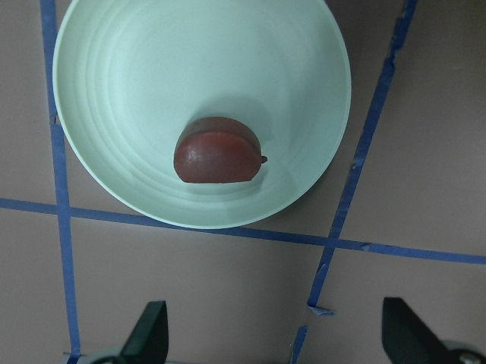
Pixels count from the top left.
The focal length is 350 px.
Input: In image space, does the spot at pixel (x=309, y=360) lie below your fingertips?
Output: Yes.
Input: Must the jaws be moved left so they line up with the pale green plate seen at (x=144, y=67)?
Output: Yes.
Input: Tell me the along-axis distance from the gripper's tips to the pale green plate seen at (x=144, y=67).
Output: 0.10 meters.
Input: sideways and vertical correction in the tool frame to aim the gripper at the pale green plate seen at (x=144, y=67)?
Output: Left by 0.08 meters / up by 0.13 meters.
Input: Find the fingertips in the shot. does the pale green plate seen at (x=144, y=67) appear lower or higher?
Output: Higher.
